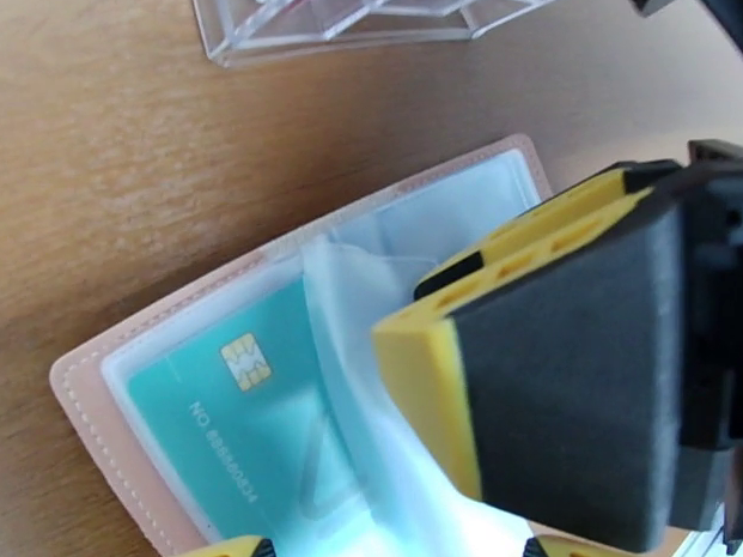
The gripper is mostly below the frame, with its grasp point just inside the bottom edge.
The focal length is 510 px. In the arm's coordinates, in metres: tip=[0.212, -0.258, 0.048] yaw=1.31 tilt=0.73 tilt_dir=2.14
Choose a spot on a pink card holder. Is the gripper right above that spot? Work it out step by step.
Pink card holder: at (84, 397)
Spot straight below the gripper: (335, 496)
Gap right in the picture ~ -0.061 m
Gap up in the picture ~ 0.027 m
Picture right, in the arm's axes = (cos(yaw), sin(yaw)) = (cos(1.31), sin(1.31)) = (0.258, 0.966)
Picture up, in the arm's axes = (-sin(yaw), cos(yaw)) = (-0.966, 0.258)
Move = gap right * picture right + gap up * picture up = -0.061 * (0.258, 0.966) + 0.027 * (-0.966, 0.258) = (-0.042, -0.052) m
Target = tip + move = (0.212, -0.258) + (-0.042, -0.052) = (0.170, -0.310) m
Distance to move = sqrt((-0.042)**2 + (-0.052)**2) = 0.067 m
Lined up (within 0.02 m)? 0.067 >= 0.02, so no
